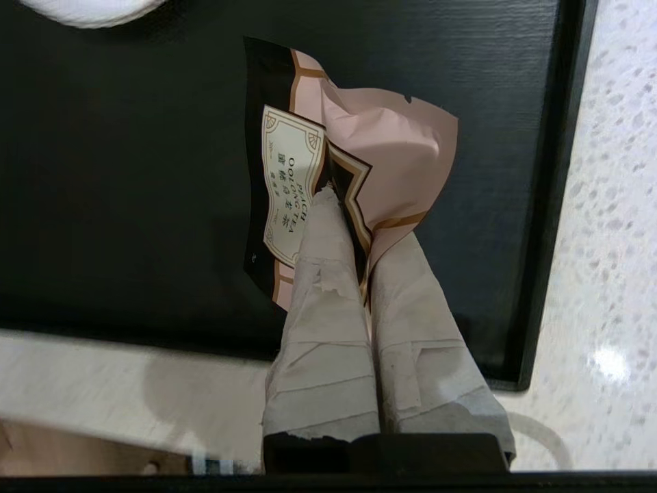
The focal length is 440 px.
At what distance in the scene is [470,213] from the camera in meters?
0.162

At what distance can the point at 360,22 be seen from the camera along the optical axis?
0.474ft

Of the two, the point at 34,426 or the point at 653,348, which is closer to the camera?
the point at 653,348

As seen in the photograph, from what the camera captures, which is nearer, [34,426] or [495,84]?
[495,84]

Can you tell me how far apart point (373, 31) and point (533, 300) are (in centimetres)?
11.1

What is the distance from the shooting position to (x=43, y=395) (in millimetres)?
222

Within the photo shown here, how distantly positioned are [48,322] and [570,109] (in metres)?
0.233

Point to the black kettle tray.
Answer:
[86,172]

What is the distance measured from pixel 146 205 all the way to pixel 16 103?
6.3cm

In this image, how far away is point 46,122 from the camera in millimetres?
168

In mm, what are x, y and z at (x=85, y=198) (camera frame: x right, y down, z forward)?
(-98, -19, 177)

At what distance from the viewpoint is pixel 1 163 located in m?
0.178

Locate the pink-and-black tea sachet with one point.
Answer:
(381, 137)

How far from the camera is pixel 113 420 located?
21.8 centimetres

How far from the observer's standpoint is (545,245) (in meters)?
0.158

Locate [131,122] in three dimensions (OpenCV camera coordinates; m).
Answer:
(-0.073, -0.046, 0.162)

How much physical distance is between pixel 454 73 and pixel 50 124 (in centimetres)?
15.1

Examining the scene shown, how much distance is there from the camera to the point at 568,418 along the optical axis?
7.25 inches
